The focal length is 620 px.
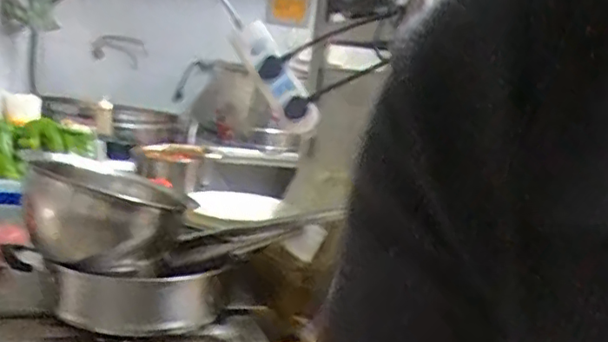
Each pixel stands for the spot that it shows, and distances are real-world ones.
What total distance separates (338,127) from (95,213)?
45.3cm

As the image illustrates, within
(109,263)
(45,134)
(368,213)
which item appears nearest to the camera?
(368,213)

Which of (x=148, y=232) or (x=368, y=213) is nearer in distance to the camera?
(x=368, y=213)

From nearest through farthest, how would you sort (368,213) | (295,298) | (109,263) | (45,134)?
(368,213)
(109,263)
(295,298)
(45,134)

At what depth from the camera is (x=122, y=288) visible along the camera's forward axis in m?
0.87

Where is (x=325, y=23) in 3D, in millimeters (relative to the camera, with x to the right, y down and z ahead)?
(44, -305, 1279)

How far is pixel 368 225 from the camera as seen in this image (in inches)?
11.23

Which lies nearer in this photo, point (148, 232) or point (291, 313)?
point (148, 232)

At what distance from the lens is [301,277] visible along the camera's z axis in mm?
995

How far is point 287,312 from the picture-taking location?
3.480ft

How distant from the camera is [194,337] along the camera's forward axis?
95.1 cm

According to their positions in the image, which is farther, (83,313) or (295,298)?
(295,298)

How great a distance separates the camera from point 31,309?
3.070 feet

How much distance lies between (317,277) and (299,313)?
0.08 m

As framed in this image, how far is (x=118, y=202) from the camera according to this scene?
32.66 inches

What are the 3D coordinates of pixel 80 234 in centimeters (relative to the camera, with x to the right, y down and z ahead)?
(-31.2, 8.9, 86.6)

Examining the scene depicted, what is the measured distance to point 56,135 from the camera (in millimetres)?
1428

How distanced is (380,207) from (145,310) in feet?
2.19

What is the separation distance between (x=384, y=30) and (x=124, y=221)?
0.46 metres

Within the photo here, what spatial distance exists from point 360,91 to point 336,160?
0.482 ft

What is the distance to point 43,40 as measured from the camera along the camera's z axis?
7.830 ft

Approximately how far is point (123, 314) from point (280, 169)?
201.6 centimetres

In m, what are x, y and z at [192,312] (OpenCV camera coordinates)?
(-0.165, 0.209, 0.919)
